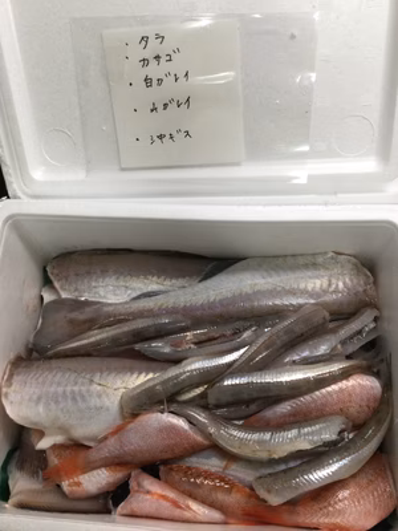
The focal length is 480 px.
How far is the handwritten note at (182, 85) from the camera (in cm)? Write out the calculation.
Edges: (174, 24), (174, 167)
Actual size ~ 12.4 cm
Size in pixels = 167 - 24 = 143 px
Distance from the camera = focal length * actual size / size in pixels = 480 * 12.4 / 143 = 41.6 cm
